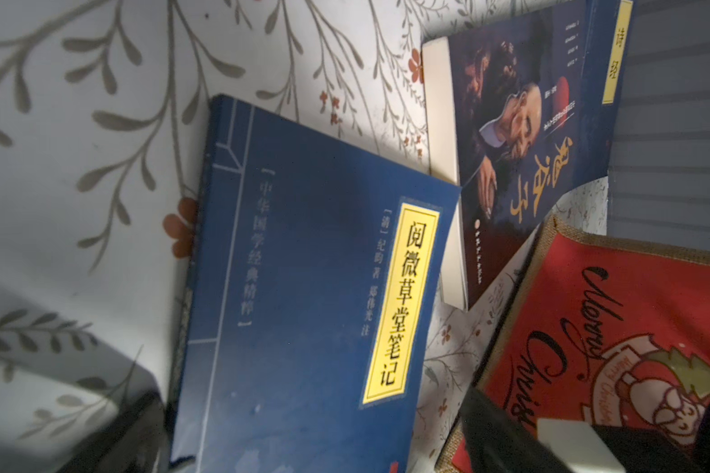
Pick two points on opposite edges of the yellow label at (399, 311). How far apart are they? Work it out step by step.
Physical size ≈ 8.5 cm
Opposite edges: (383, 398), (420, 207)
Size in the image = √((420 − 383)² + (398 − 207)²) = 195 px
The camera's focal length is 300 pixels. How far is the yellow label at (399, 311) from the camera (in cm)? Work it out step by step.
Distance = focal length × physical size / size in the image = 300 × 8.5 / 195 = 13.1 cm
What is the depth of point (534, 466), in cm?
6.5
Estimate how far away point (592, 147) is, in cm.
32.6
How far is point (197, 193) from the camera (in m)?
0.09
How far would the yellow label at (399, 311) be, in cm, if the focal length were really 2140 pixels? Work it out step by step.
Distance = focal length × physical size / size in the image = 2140 × 8.5 / 195 = 93.3 cm
